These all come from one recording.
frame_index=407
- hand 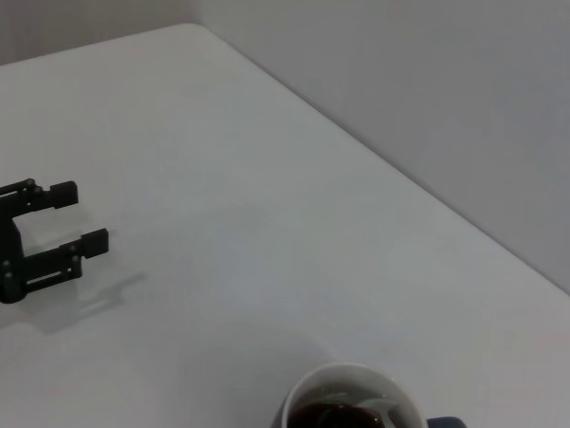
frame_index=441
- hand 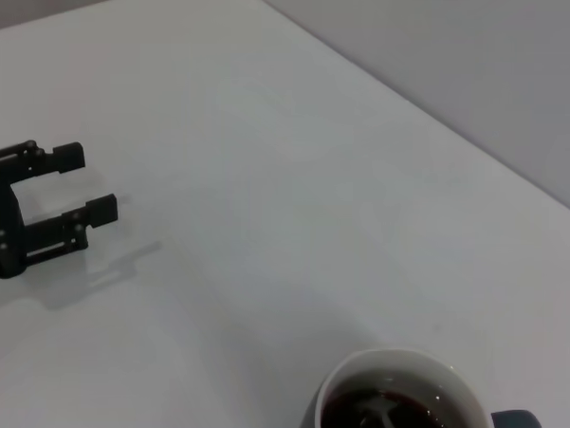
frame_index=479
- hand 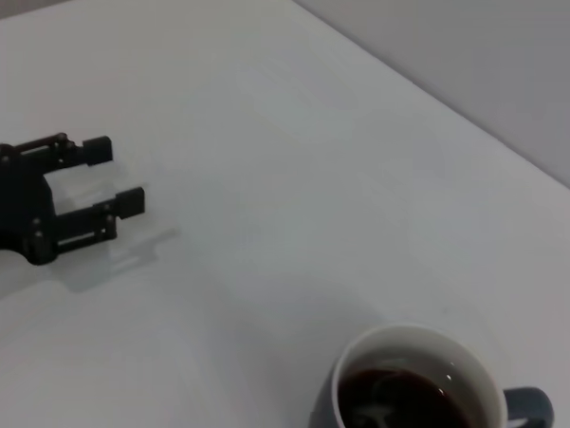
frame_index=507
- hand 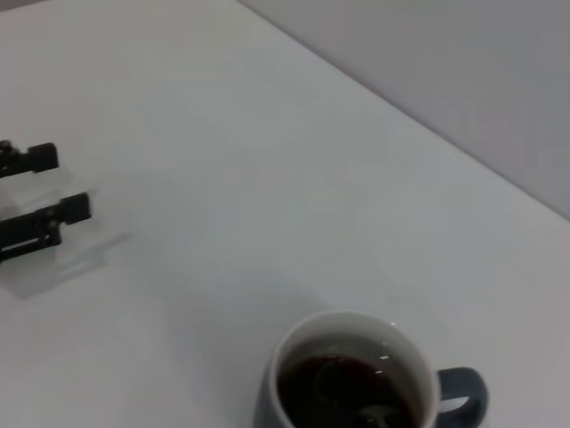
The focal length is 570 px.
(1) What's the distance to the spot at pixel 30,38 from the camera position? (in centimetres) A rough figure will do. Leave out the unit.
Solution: 60
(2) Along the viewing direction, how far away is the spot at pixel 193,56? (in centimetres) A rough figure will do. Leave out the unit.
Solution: 60
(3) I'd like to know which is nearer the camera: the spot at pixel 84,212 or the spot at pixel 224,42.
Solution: spot at pixel 84,212
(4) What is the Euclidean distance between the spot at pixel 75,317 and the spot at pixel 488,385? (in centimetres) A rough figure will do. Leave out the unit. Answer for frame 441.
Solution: 26
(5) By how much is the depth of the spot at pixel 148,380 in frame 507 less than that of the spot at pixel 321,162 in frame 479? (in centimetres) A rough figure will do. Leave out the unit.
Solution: 13
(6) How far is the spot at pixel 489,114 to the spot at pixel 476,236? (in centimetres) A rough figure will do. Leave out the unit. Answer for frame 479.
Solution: 13
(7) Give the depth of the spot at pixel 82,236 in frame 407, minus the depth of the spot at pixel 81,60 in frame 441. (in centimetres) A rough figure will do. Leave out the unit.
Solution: -14
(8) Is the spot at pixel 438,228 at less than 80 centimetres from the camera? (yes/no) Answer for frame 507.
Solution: Yes
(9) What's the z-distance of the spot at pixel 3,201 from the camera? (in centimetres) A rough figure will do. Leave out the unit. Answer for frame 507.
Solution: 44
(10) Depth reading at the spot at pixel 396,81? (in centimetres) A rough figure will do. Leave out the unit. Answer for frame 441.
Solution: 55
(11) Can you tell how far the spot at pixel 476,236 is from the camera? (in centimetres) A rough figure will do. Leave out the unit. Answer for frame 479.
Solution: 44
